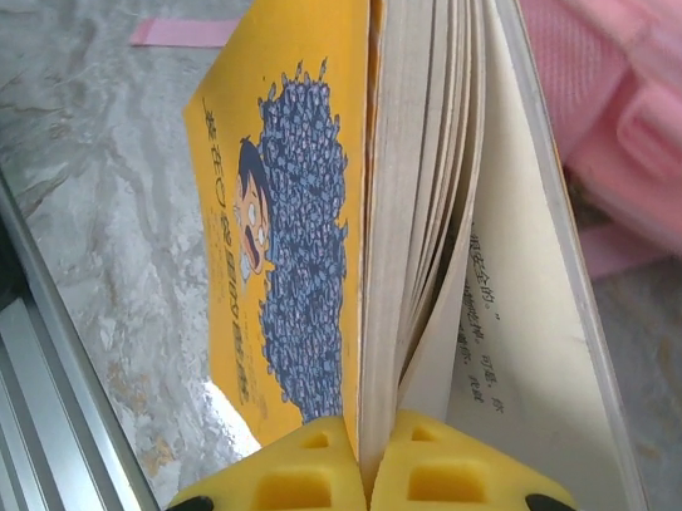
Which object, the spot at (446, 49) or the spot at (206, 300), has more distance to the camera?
spot at (206, 300)
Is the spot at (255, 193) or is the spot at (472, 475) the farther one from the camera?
spot at (255, 193)
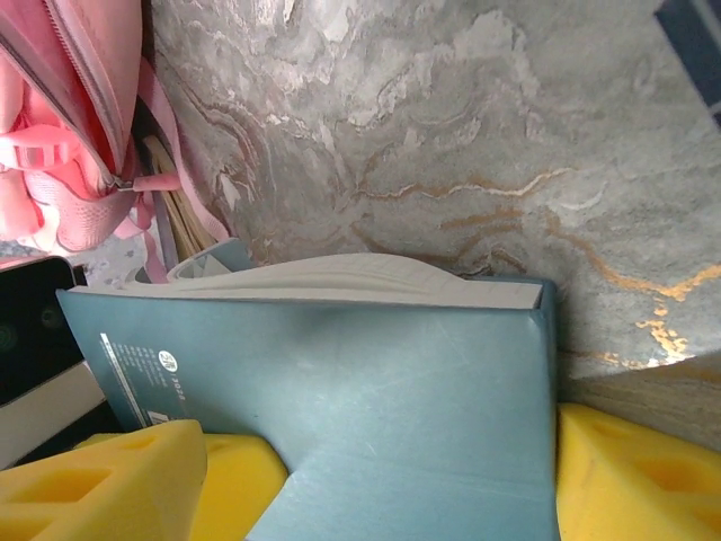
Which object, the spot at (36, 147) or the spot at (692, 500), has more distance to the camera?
spot at (36, 147)
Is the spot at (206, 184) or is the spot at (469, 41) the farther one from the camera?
spot at (206, 184)
